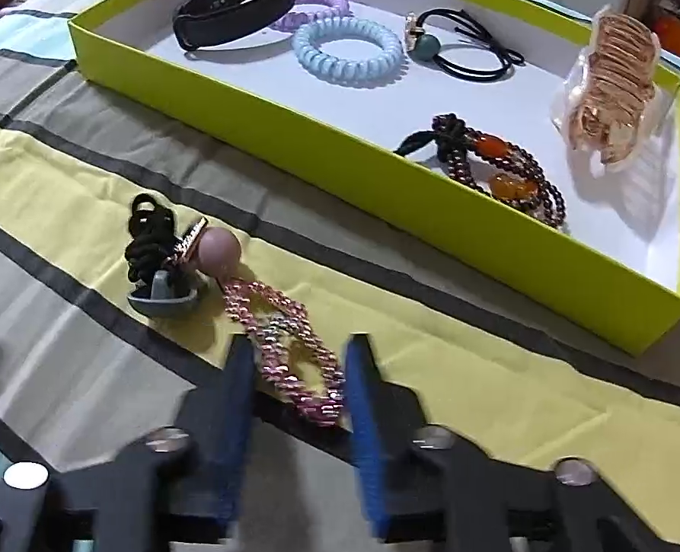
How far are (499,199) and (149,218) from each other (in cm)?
11.8

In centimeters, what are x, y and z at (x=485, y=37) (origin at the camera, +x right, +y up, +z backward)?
(8.1, 12.5, -21.9)

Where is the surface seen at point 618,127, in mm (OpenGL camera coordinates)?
(103, 51, -142)

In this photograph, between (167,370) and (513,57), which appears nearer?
(167,370)

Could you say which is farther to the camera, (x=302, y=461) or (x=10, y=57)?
(x=10, y=57)

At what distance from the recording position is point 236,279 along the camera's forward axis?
139 mm

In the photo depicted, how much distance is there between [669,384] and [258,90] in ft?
0.65

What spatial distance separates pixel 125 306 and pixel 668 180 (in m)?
0.22

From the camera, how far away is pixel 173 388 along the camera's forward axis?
12.2 cm

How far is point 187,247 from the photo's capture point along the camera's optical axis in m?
0.13

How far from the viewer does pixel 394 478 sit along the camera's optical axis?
74 millimetres

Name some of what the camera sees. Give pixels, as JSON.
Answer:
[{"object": "bracelet", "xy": [292, 358]}]

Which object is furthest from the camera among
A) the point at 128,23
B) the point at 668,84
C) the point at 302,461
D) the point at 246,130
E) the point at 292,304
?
the point at 128,23

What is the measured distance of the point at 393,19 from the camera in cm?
23.5

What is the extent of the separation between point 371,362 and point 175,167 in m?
0.11

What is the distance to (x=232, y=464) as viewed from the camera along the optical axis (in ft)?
0.25

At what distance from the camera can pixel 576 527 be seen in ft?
0.18

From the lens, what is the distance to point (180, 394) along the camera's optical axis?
0.12 metres
